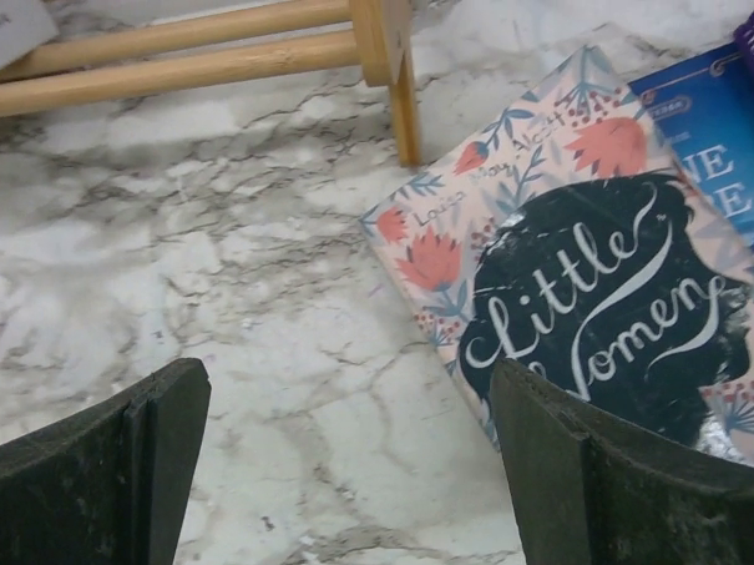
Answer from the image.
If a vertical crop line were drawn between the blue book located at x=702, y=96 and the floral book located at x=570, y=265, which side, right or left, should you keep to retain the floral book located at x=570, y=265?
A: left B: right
A
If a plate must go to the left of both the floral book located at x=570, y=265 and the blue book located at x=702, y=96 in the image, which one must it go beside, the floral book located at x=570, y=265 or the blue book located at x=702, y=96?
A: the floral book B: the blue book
A
